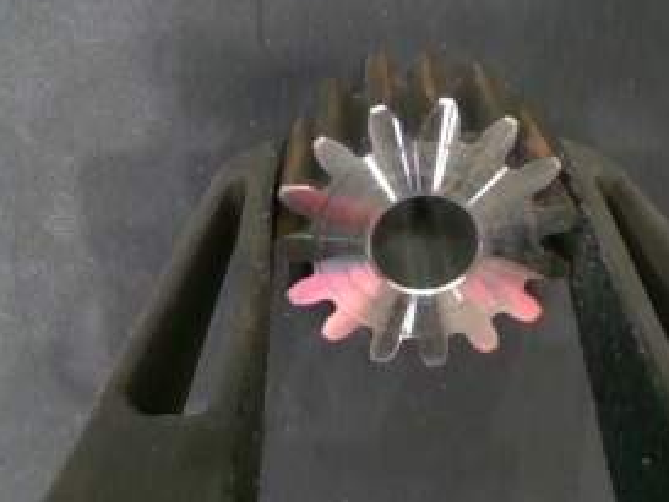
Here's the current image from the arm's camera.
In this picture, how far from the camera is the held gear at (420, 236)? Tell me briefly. The held gear at (420, 236) lies at roughly 4.4 inches from the camera.
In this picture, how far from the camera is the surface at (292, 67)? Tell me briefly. The surface at (292, 67) lies at roughly 4.9 inches from the camera.
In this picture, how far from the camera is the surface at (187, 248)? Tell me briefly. The surface at (187, 248) lies at roughly 3.9 inches from the camera.
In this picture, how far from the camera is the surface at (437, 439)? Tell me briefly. The surface at (437, 439) lies at roughly 6.4 inches from the camera.
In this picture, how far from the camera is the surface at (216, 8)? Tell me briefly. The surface at (216, 8) lies at roughly 4.7 inches from the camera.
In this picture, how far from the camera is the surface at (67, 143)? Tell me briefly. The surface at (67, 143) lies at roughly 5.2 inches from the camera.
